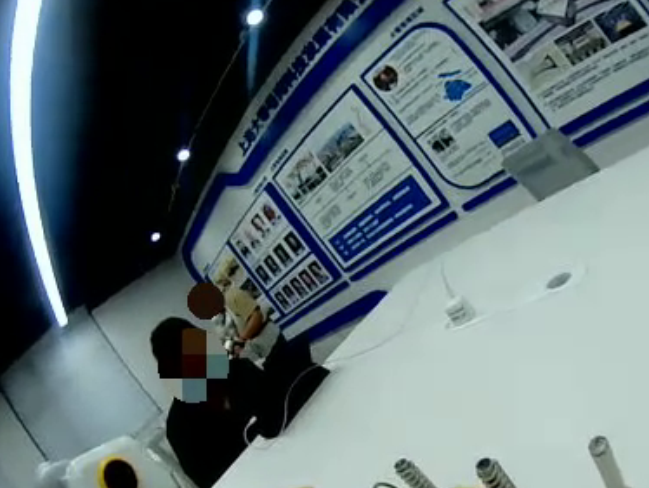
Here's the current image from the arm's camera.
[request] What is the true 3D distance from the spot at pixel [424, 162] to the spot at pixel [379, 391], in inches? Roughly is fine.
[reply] Approximately 81 inches.
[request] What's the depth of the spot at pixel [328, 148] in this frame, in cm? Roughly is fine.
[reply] Approximately 275 centimeters.
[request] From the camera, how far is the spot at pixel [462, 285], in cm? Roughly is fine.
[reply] Approximately 74 centimeters.
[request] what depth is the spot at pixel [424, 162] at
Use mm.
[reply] Approximately 2341 millimeters.
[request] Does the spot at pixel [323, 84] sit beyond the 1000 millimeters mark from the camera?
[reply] Yes.
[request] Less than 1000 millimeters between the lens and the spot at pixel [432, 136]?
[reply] No.
